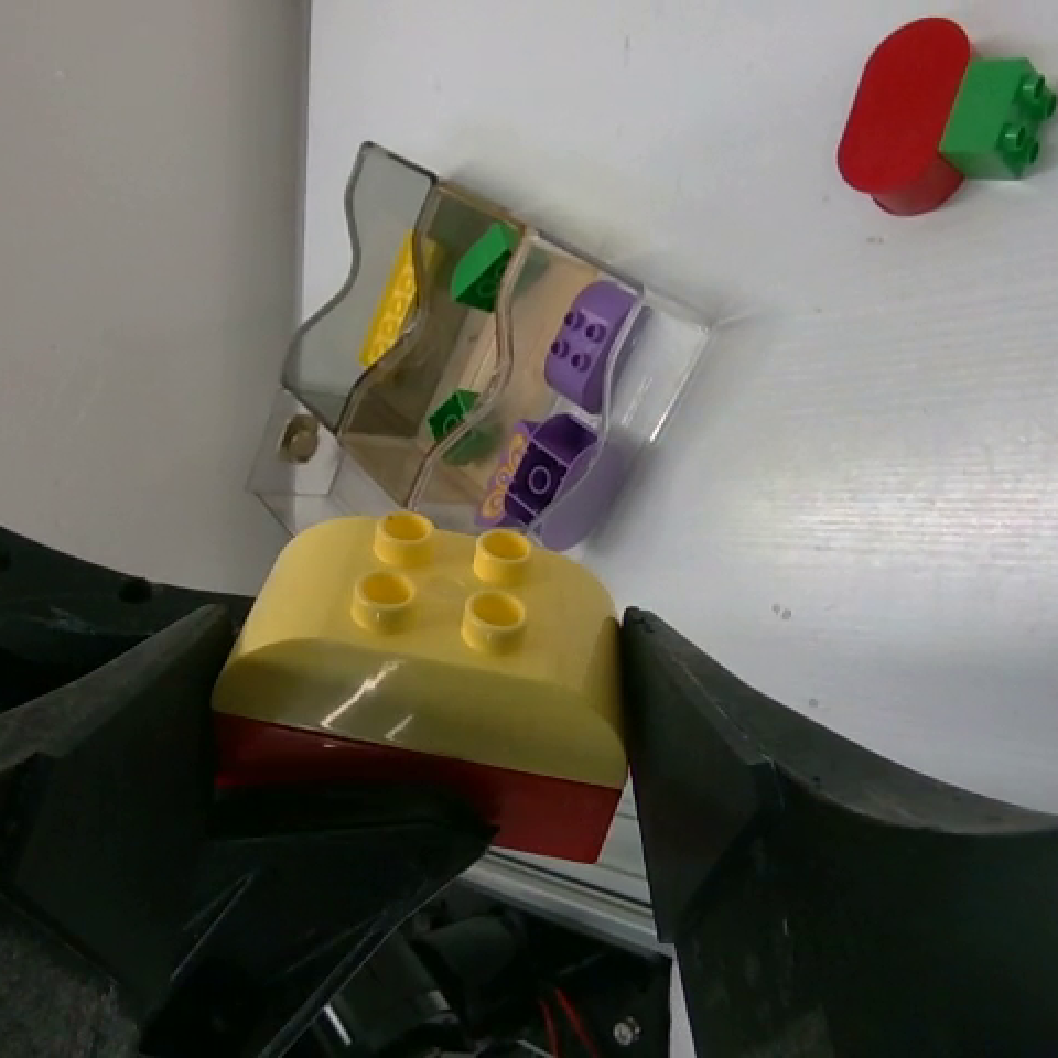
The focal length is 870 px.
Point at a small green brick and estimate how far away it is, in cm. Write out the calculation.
Position in the image: (1003, 100)
Edge pixels: (956, 101), (1036, 133)
Span in pixels = √((1036 − 956)² + (133 − 101)²) = 86 px
True span ≈ 3.0 cm
Depth = focal length × true span ÷ span in pixels = 870 × 3.0 ÷ 86 = 30.3 cm
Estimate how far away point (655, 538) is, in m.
0.427
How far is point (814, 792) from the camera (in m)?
0.074
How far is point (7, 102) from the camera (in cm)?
59.0
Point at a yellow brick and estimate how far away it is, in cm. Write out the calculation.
Position in the image: (406, 633)
Edge pixels: (257, 601), (618, 671)
Span in pixels = √((618 − 257)² + (671 − 601)²) = 368 px
True span ≈ 5.7 cm
Depth = focal length × true span ÷ span in pixels = 870 × 5.7 ÷ 368 = 13.5 cm
